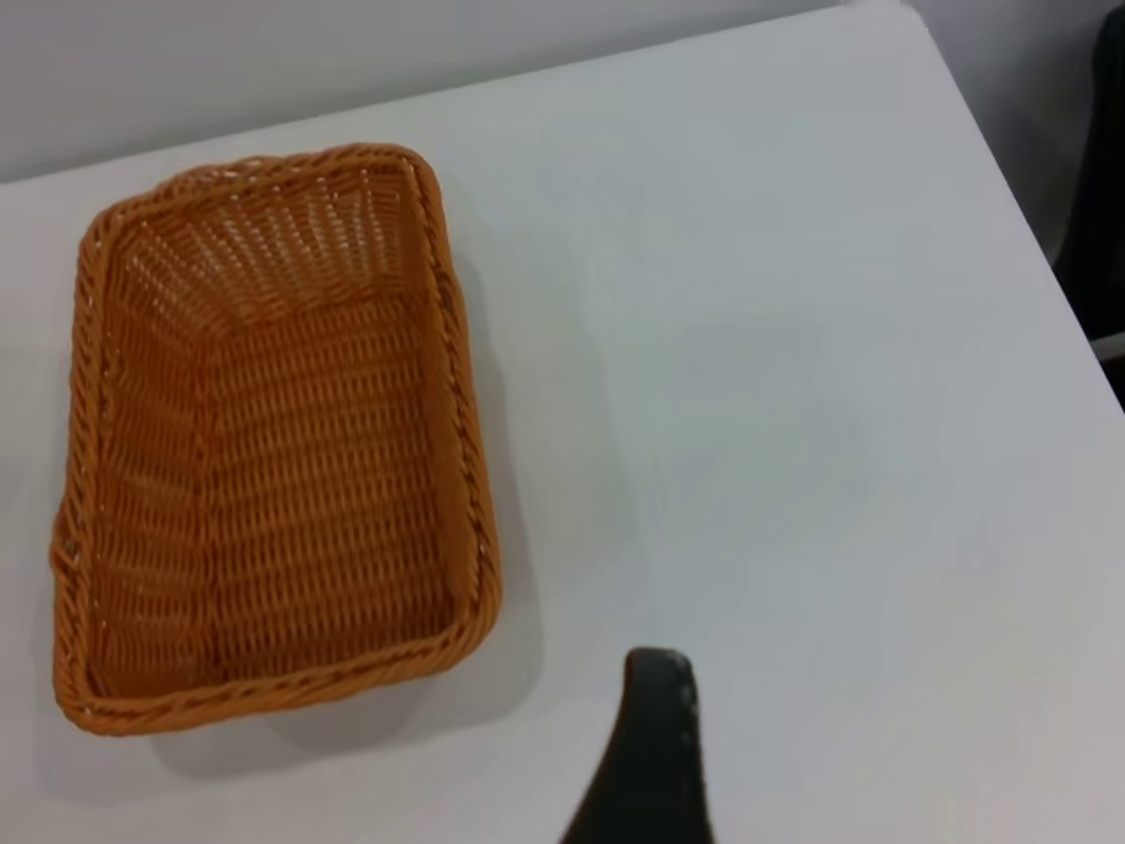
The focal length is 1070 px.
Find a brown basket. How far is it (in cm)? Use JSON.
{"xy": [264, 440], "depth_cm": 59.4}
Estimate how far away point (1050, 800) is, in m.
0.467
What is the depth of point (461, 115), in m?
0.710
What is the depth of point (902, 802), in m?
0.473
